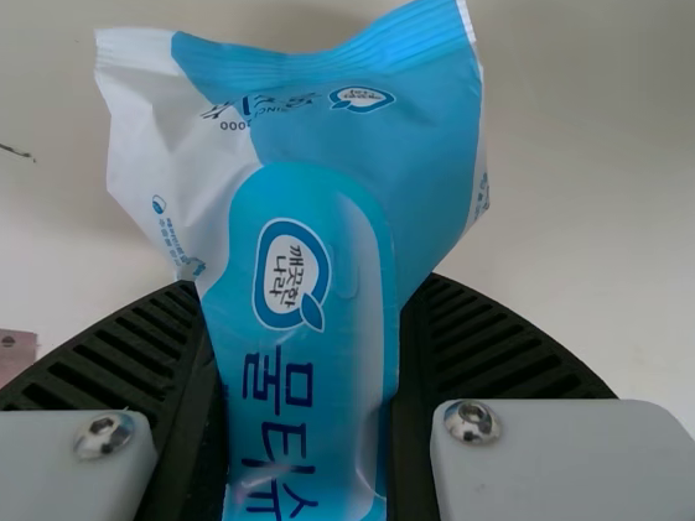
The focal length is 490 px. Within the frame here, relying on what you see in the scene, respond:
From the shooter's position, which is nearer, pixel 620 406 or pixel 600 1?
pixel 620 406

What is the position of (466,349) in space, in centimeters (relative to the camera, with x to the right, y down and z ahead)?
(2.2, 1.6, 9.0)

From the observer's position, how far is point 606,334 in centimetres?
19.1

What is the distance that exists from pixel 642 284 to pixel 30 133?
0.22 m

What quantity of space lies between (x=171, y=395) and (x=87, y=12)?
0.395 ft

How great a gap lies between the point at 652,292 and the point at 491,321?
134 mm

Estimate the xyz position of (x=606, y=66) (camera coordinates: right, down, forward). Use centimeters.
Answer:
(9.6, -7.2, 17.4)

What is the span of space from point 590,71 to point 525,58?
0.087ft

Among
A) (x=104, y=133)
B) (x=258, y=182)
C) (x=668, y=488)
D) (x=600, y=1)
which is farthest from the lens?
(x=600, y=1)

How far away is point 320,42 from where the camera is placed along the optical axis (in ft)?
0.50

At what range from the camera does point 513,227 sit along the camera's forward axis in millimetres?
176

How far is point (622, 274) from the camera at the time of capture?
0.19 meters

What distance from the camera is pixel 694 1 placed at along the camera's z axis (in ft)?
0.58

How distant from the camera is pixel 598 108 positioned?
0.576ft

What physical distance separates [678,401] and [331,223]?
20.1cm

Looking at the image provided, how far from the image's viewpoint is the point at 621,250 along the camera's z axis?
187 millimetres

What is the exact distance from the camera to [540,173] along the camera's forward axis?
17.5 centimetres

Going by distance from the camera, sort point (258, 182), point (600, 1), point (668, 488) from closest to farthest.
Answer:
point (668, 488), point (258, 182), point (600, 1)

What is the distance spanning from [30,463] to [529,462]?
6.3cm

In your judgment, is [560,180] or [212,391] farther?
[560,180]

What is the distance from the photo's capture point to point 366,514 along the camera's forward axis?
0.09 meters

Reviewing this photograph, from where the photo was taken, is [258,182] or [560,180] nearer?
[258,182]

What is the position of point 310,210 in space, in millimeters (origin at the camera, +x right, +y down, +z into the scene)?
(-6, -8, 81)
